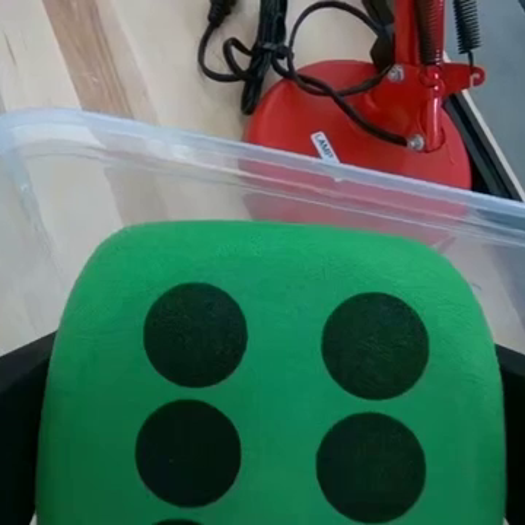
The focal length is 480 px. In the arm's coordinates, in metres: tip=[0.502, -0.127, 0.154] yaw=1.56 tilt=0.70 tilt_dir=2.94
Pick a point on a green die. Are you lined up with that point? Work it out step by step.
Green die: pixel (271, 394)
Spot straight below the gripper: (262, 345)
Offset right in the picture ≈ -0.008 m
Offset up in the picture ≈ -0.013 m
Picture right, in the arm's axes = (cos(yaw), sin(yaw)) = (cos(1.56), sin(1.56)) = (0.011, 1.000)
Picture up, in the arm's axes = (-sin(yaw), cos(yaw)) = (-1.000, 0.011)
Move = offset right * picture right + offset up * picture up = -0.008 * (0.011, 1.000) + (-0.013) * (-1.000, 0.011) = (0.013, -0.008) m
Target = tip + move = (0.502, -0.127) + (0.013, -0.008) = (0.515, -0.135) m
Distance to move = sqrt(0.013^2 + (-0.008)^2) = 0.015 m
Lined up (within 0.02 m)? 0.015 < 0.02, so yes
